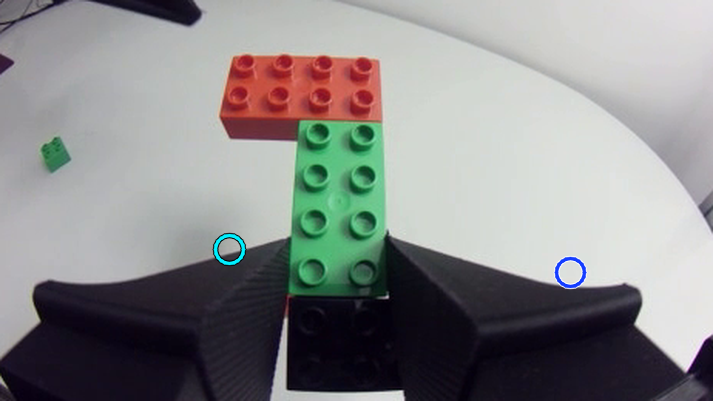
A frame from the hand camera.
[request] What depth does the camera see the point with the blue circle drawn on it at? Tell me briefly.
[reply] Roughly 33.0cm.
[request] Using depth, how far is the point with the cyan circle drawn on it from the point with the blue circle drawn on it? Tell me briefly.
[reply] About 34.8cm apart.
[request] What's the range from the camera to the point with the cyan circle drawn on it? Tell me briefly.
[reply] 29.3cm from the camera.
